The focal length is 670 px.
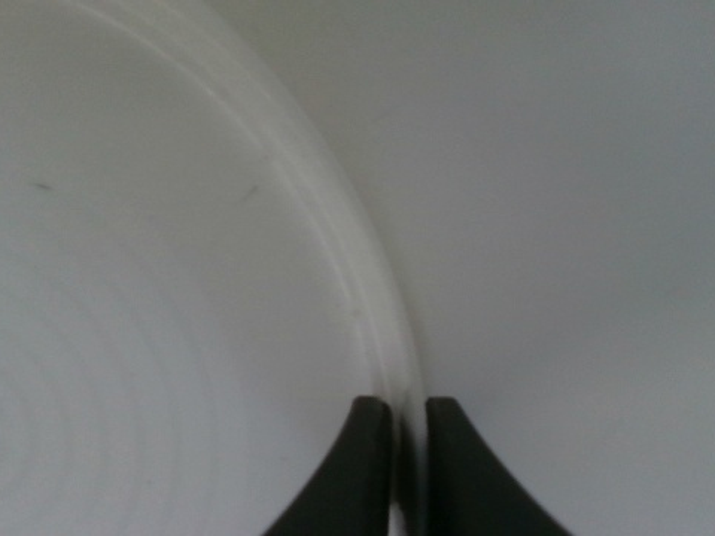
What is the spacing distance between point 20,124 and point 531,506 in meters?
0.116

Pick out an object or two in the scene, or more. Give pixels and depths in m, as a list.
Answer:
- white bowl [87, 298]: 0.139 m

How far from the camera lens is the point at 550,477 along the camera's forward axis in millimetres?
144

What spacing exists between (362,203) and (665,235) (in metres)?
0.060

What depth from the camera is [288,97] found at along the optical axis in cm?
13.4

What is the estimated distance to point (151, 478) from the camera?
14.6cm

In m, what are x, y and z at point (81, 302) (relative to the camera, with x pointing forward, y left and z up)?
(0.139, 0.056, -0.007)

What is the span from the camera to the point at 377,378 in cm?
13.8

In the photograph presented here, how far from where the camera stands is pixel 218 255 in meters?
0.135

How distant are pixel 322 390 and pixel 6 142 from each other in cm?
7.9

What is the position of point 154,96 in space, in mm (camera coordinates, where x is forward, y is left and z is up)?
(130, 39, 33)

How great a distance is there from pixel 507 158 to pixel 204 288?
0.216ft

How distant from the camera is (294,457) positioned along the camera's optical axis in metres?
0.143

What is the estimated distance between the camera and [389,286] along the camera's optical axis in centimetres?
13.8

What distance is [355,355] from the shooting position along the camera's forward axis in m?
0.138
